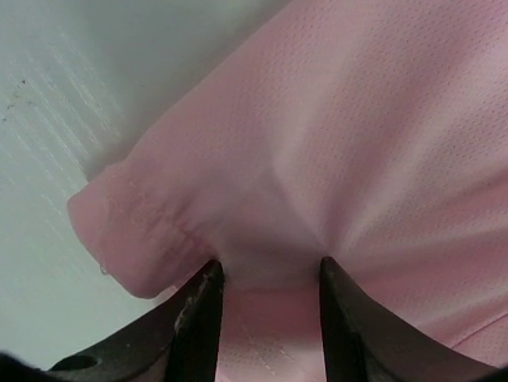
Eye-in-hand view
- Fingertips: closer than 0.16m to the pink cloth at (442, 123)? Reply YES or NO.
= YES
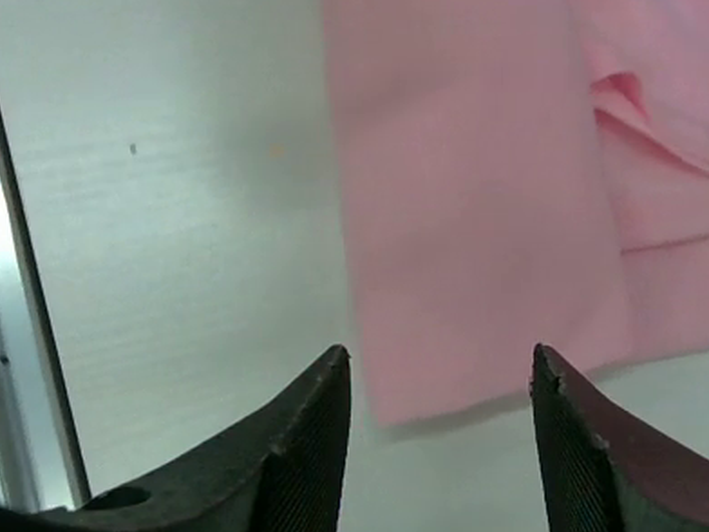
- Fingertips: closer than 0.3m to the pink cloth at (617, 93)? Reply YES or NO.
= YES
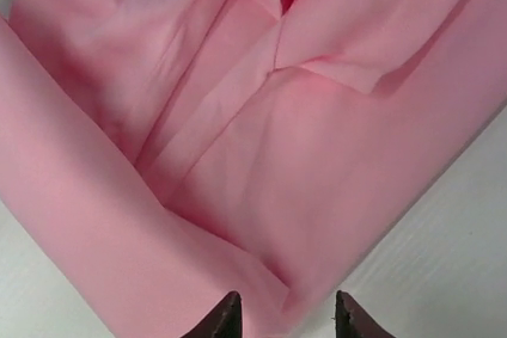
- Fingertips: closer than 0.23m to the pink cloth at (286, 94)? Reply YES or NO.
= YES
